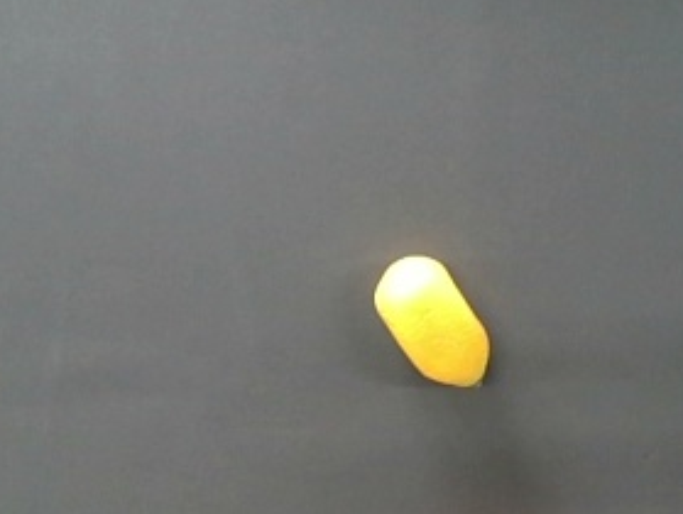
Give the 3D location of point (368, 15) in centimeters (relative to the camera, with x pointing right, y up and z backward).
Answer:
(1.5, 13.8, -55.3)

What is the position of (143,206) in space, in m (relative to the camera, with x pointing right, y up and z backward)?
(-0.117, 0.029, -0.562)

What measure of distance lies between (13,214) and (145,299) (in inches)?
3.64

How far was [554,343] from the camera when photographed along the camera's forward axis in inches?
22.76

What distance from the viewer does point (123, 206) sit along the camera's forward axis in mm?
562

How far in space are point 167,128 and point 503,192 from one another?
0.201m

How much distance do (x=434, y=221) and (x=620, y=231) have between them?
0.368 ft

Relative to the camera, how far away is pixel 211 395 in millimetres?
577

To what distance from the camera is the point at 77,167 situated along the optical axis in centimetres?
55.9

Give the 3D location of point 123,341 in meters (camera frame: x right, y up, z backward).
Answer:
(-0.132, -0.051, -0.572)

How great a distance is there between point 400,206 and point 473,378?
0.110 meters

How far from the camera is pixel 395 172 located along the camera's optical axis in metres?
0.564

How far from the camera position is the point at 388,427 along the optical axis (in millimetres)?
583

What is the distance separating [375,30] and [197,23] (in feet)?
0.337

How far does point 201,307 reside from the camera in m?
0.570

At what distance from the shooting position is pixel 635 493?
59.0 cm

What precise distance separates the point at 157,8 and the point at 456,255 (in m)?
0.225

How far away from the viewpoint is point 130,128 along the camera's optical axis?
1.825ft
